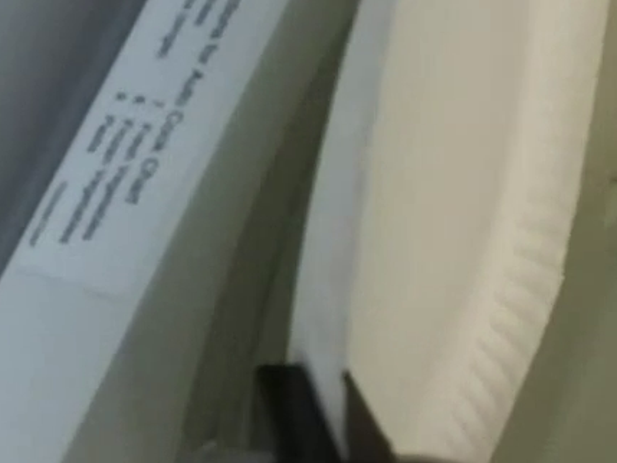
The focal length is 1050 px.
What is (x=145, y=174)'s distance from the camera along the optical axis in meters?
0.187

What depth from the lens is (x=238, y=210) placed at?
19.5cm

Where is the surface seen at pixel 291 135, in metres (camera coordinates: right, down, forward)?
(-0.004, -0.018, 0.205)

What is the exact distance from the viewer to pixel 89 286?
0.178 metres

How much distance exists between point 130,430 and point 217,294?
32 mm

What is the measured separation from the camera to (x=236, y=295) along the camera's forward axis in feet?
0.667

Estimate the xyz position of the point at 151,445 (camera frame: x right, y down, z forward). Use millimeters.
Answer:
(-28, 39, 187)

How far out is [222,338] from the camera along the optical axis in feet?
0.662

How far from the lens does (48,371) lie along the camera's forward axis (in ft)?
0.564

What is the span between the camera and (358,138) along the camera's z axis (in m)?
0.179

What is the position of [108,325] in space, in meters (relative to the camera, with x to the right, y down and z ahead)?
(-0.033, 0.016, 0.174)

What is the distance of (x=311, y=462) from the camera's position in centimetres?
13.6

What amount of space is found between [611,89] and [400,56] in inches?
10.37

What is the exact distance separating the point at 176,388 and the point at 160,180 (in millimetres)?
38

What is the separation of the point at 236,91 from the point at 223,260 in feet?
0.101

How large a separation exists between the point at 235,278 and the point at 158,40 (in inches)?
1.85

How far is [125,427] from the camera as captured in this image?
0.585 ft
